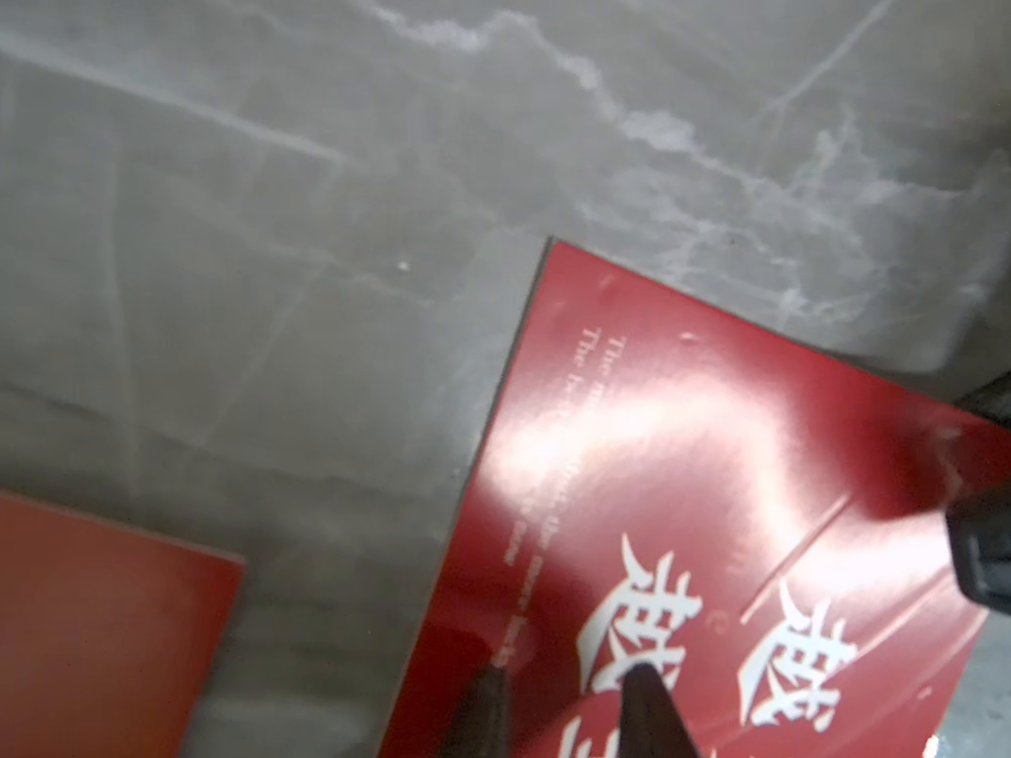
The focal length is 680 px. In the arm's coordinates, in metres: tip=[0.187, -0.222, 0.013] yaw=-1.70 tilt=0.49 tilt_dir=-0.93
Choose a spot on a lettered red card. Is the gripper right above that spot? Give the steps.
Lettered red card: pixel (699, 482)
Going straight down, the gripper lands at: (549, 686)
Gap right in the picture ≈ 0.025 m
Gap up in the picture ≈ 0.026 m
Picture right, in the arm's axes = (cos(yaw), sin(yaw)) = (cos(-1.70), sin(-1.70)) = (-0.129, -0.992)
Picture up, in the arm's axes = (-sin(yaw), cos(yaw)) = (0.992, -0.129)
Move = gap right × picture right + gap up × picture up = 0.025 × (-0.129, -0.992) + 0.026 × (0.992, -0.129) = (0.023, -0.028) m
Target = tip + move = (0.187, -0.222) + (0.023, -0.028) = (0.210, -0.250) m
Length of the move = √(0.023² + (-0.028)²) = 0.036 m
Lined up (within 0.02 m)? 0.036 ≥ 0.02, so no
